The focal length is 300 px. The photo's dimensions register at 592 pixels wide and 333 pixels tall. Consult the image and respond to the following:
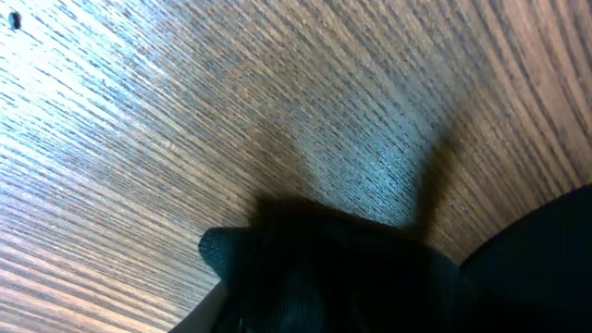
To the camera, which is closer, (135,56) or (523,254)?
(135,56)

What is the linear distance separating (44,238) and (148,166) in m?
0.040

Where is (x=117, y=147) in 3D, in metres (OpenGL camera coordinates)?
(-0.042, 0.005, -0.070)

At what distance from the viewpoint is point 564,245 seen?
0.305ft

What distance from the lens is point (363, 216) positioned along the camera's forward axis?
8.9cm

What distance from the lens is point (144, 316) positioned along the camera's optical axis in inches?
4.16

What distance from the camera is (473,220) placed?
0.095m

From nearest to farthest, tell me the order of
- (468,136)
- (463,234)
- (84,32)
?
(84,32), (468,136), (463,234)

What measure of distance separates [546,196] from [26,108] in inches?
5.50

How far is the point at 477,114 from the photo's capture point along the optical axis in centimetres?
7.5

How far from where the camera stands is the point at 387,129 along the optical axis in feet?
0.245

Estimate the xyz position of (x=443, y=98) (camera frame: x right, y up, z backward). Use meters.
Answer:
(0.035, 0.016, -0.071)

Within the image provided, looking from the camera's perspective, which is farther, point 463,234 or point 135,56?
point 463,234

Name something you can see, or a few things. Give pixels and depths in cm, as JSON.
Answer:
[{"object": "bunched black cloth", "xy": [342, 278], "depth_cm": 8.0}]

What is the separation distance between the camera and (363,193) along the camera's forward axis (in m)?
0.084

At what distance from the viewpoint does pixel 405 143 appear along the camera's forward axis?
0.077 meters
